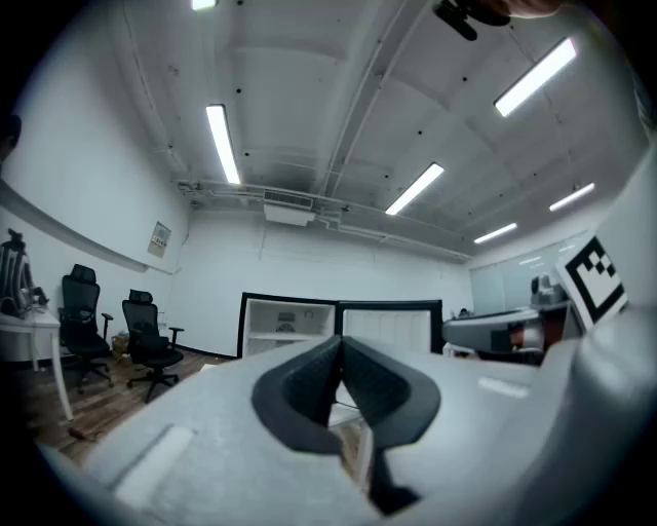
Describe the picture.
A fisheye view shows a dark gripper over a pale table in a white-walled room with office chairs, a wooden floor and a black-and-white marker on the right.
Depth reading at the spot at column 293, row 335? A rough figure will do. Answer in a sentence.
It's about 75 centimetres away.
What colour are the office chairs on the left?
The office chairs on the left are black.
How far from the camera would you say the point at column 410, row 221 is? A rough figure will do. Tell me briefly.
Roughly 380 centimetres.
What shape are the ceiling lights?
The ceiling lights are long, thin rectangles.
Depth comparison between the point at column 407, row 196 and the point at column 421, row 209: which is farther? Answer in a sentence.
The point at column 421, row 209 sits farther back.
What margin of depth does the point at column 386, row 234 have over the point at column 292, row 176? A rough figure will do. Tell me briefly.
Looks like 63 centimetres.
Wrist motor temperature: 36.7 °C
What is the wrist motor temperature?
The wrist motor temperature is 36.7 °C.
